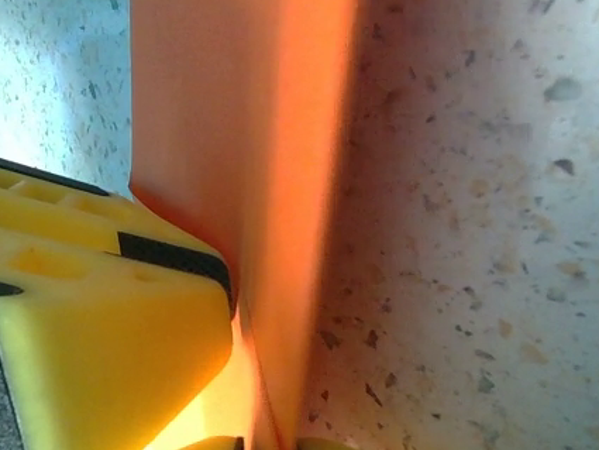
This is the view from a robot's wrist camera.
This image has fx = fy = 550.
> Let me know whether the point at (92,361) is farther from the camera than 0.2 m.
No.
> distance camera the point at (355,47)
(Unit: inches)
Estimated at 3.2 in.
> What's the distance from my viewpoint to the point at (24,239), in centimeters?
8.1 cm.
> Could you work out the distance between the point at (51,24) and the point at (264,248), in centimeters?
About 11.0 cm apart.
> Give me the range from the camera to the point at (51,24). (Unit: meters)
Around 0.160 m.
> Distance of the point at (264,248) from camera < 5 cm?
No.
